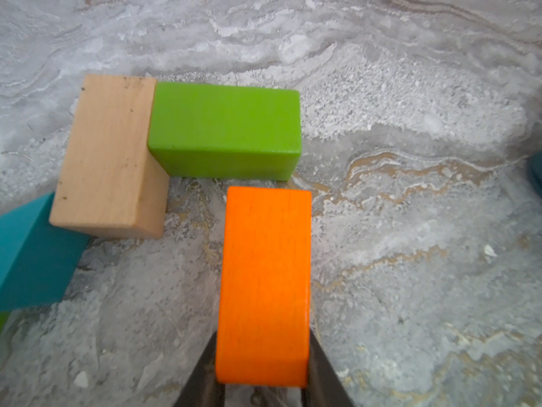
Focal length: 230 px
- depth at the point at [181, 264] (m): 0.101
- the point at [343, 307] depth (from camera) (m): 0.106
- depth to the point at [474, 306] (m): 0.114
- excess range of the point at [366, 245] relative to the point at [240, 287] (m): 0.040
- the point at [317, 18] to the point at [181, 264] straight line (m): 0.160
